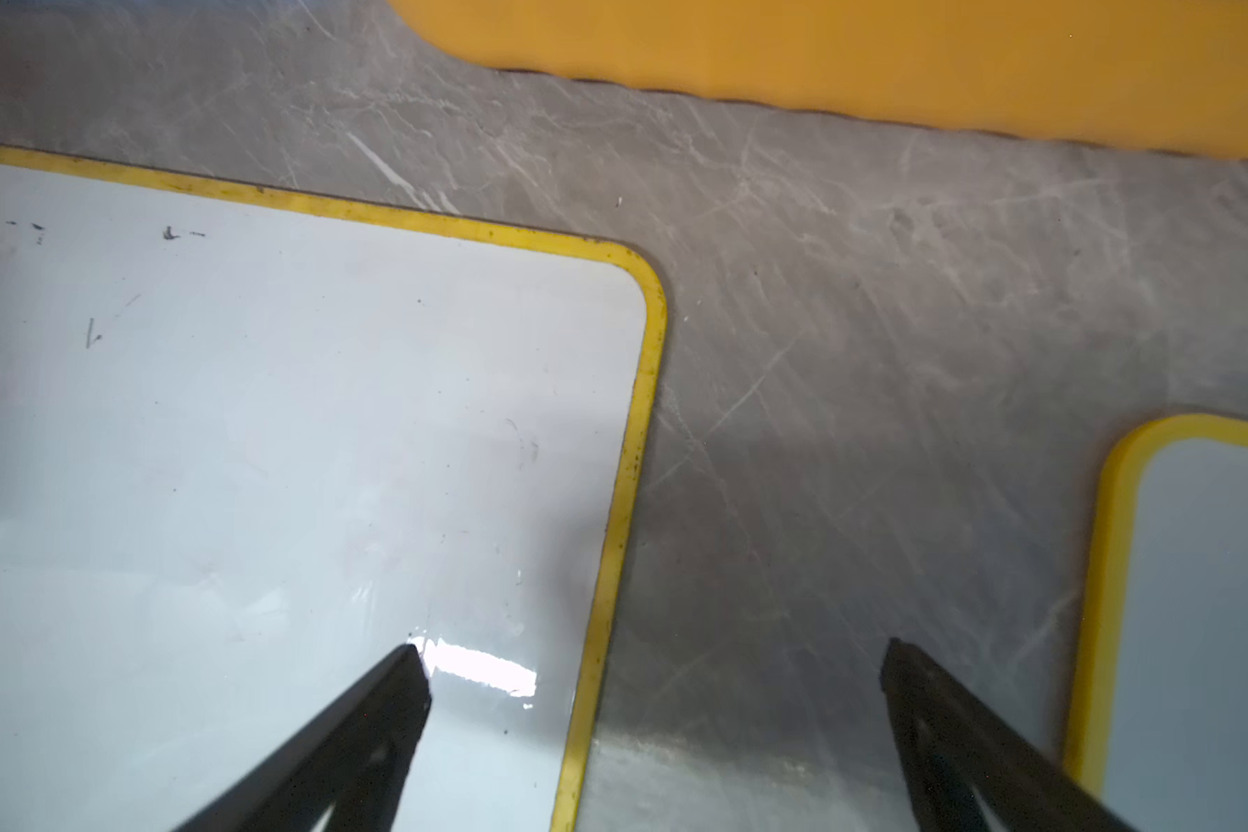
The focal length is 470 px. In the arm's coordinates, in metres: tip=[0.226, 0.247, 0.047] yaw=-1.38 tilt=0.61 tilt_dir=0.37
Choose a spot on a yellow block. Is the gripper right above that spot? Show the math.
Yellow block: pixel (1203, 73)
Going straight down, the gripper lands at: (676, 618)
Error right in the picture: about 0.121 m
Error up in the picture: about 0.121 m
Picture right, in the arm's axes = (cos(yaw), sin(yaw)) = (cos(-1.38), sin(-1.38)) = (0.190, -0.982)
Picture up, in the arm's axes = (-sin(yaw), cos(yaw)) = (0.982, 0.190)
Move = error right * picture right + error up * picture up = 0.121 * (0.190, -0.982) + 0.121 * (0.982, 0.190) = (0.142, -0.096) m
Target = tip + move = (0.226, 0.247) + (0.142, -0.096) = (0.368, 0.151) m
Distance to move = sqrt(0.142^2 + (-0.096)^2) = 0.171 m
Lined up (within 0.02 m)? 0.171 >= 0.02, so no
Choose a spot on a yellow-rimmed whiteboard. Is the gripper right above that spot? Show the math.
Yellow-rimmed whiteboard: pixel (328, 402)
Going straight down, the gripper lands at: (676, 618)
Error right in the picture: about -0.111 m
Error up in the picture: about 0.057 m
Picture right, in the arm's axes = (cos(yaw), sin(yaw)) = (cos(-1.38), sin(-1.38)) = (0.190, -0.982)
Picture up, in the arm's axes = (-sin(yaw), cos(yaw)) = (0.982, 0.190)
Move = error right * picture right + error up * picture up = -0.111 * (0.190, -0.982) + 0.057 * (0.982, 0.190) = (0.035, 0.120) m
Target = tip + move = (0.226, 0.247) + (0.035, 0.120) = (0.261, 0.367) m
Distance to move = sqrt(0.035^2 + 0.120^2) = 0.125 m
Lined up (within 0.02 m)? 0.125 >= 0.02, so no
